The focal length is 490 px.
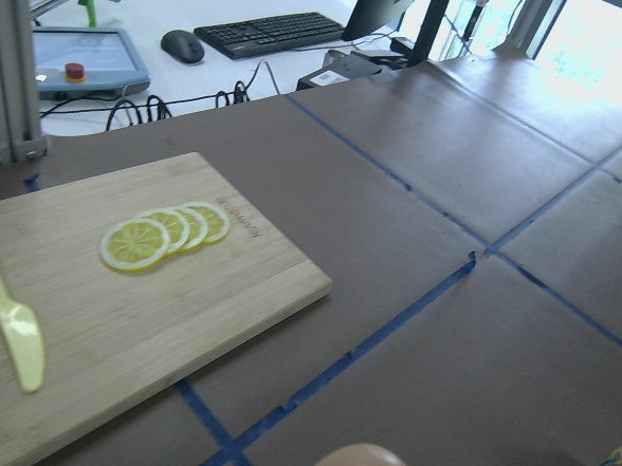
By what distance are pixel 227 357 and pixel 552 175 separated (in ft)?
2.111

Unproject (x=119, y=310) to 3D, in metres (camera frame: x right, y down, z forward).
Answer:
(-0.150, 0.061, 0.387)

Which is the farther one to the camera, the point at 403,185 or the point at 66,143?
the point at 403,185

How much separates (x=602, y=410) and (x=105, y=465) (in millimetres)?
427

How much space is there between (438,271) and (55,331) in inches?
14.99

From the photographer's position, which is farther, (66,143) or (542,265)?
(542,265)

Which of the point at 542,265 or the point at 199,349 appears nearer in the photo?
the point at 199,349

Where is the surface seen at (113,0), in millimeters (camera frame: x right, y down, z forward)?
(-432, -510, 1078)

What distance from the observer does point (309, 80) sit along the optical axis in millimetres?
925

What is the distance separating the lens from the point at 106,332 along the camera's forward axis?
14.57 inches

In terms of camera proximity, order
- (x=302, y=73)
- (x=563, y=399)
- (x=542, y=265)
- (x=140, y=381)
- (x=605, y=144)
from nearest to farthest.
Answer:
(x=140, y=381)
(x=563, y=399)
(x=542, y=265)
(x=605, y=144)
(x=302, y=73)

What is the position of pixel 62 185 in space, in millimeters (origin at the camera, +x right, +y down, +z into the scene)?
(-242, -47, 482)

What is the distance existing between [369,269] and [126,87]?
2.020ft

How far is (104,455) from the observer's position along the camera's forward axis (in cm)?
32.1

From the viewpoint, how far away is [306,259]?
0.482 metres

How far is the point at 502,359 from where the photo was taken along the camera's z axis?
0.473 meters

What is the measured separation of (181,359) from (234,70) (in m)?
0.802

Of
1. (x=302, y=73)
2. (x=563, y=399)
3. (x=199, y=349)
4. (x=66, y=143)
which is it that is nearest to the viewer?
(x=199, y=349)

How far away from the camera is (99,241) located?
0.436 metres

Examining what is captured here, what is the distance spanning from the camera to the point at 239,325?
40.5 centimetres

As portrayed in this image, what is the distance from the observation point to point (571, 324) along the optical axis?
1.757 feet

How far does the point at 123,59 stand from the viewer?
0.951 meters

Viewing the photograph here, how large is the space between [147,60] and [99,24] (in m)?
0.180
